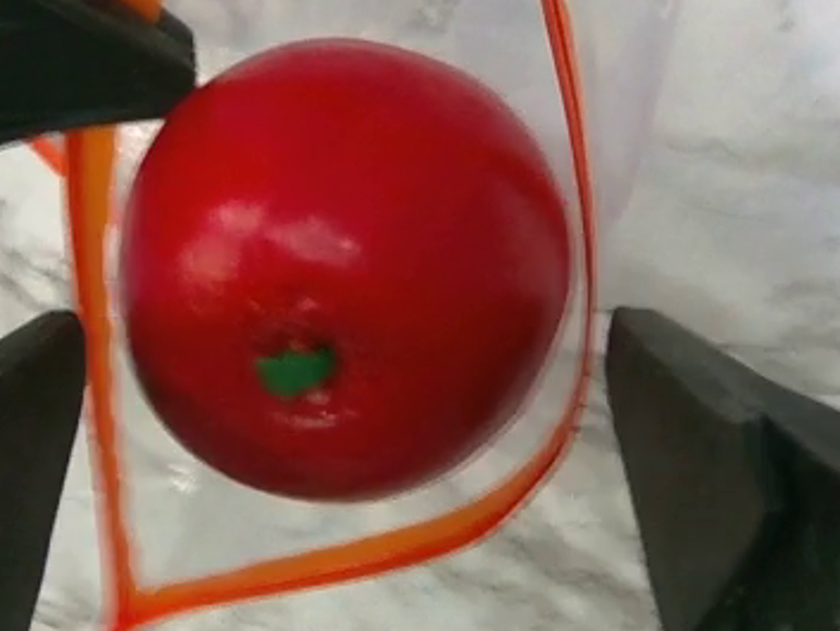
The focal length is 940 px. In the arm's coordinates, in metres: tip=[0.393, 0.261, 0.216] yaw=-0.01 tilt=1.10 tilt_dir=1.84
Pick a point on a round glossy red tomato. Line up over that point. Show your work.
Round glossy red tomato: at (348, 253)
Going straight down, the gripper lands at: (344, 324)
Gap right in the picture ≈ 0.009 m
Gap up in the picture ≈ 0.010 m
Picture right, in the arm's axes = (cos(yaw), sin(yaw)) = (cos(-0.01), sin(-0.01)) = (1.000, -0.010)
Picture up, in the arm's axes = (-sin(yaw), cos(yaw)) = (0.010, 1.000)
Move = gap right · picture right + gap up · picture up = 0.009 · (1.000, -0.010) + 0.010 · (0.010, 1.000) = (0.009, 0.010) m
Target = tip + move = (0.393, 0.261) + (0.009, 0.010) = (0.402, 0.271) m
Length of the move = √(0.009² + 0.010²) = 0.013 m
Lined up to begin with (within 0.02 m)? 0.013 < 0.02, so yes
